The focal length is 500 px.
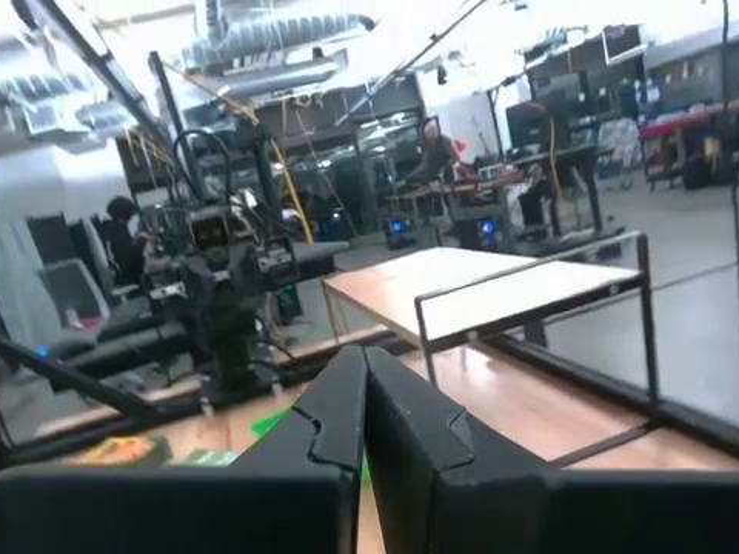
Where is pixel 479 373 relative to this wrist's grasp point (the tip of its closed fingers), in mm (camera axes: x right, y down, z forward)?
(137, 103, 541)

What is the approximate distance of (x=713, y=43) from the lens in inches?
156.81

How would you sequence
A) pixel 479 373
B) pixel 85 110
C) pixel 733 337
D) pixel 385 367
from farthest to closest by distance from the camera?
pixel 85 110
pixel 733 337
pixel 479 373
pixel 385 367

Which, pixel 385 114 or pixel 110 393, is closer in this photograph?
pixel 110 393

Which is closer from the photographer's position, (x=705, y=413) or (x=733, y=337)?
(x=705, y=413)

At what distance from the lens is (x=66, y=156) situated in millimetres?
3797

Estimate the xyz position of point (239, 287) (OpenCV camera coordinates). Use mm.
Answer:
(-155, 12, 583)

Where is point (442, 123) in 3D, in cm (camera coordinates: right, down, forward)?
(64.8, -138.6, 460.9)

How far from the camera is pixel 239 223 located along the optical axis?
0.612m

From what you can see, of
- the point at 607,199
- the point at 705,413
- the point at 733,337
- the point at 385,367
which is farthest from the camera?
the point at 607,199

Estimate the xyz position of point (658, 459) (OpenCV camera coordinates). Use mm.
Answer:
(230, 146, 420)

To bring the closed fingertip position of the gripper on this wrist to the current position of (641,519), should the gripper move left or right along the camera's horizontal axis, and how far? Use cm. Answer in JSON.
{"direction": "right", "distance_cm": 1.9}

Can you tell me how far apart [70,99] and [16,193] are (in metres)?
0.863

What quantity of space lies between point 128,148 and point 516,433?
4.214 meters

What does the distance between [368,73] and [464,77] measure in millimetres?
863

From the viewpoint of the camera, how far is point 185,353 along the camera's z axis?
1.120 meters

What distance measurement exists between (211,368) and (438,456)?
2.591ft

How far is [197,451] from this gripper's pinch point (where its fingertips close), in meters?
0.519

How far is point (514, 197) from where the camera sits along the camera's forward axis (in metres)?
4.233

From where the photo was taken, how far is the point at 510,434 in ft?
1.635

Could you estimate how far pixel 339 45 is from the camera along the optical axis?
460.9 cm

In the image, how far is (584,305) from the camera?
418 mm

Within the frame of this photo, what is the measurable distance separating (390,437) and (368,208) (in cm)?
457.2

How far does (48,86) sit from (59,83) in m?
0.084

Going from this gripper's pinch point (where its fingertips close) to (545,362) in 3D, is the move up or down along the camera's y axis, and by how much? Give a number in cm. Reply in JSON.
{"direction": "down", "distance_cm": 8.1}

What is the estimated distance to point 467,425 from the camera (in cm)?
7.1

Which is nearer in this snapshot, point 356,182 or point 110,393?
point 110,393
